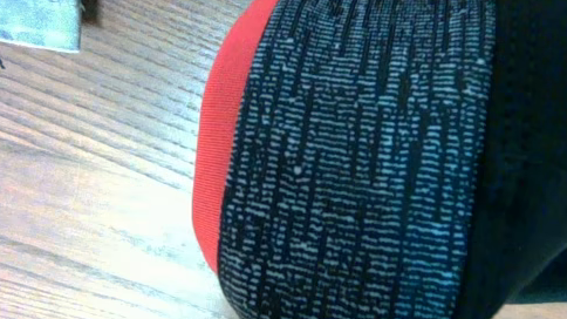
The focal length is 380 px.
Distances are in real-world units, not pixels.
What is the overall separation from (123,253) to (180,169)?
0.216 ft

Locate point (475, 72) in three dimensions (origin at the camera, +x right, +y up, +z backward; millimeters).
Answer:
(34, 15, -64)

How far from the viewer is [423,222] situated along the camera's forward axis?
60mm

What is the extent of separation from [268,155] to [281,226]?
1.3cm

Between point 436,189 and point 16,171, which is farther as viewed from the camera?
point 16,171

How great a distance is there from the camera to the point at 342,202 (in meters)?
0.063

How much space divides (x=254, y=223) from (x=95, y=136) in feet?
0.464

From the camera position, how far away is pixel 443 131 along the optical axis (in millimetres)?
62

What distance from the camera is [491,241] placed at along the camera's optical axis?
61 mm

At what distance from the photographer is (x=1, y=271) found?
228 millimetres

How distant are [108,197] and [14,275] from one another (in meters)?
0.087

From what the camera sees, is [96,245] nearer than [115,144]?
No

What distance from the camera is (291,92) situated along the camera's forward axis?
0.070 meters

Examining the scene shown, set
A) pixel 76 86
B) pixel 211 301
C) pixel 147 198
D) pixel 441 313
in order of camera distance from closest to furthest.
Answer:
pixel 441 313 → pixel 76 86 → pixel 147 198 → pixel 211 301

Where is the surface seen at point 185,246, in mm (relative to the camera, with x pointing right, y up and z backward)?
(-51, -46, -204)

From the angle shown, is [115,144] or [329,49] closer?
[329,49]

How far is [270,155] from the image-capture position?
6.8 cm

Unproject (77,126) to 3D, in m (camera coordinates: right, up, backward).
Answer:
(-0.092, 0.015, -0.180)

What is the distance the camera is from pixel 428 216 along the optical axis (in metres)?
0.060

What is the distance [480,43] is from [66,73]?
0.164 m

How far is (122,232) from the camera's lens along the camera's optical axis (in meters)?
0.205

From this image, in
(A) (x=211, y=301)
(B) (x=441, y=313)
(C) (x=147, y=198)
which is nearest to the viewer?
(B) (x=441, y=313)
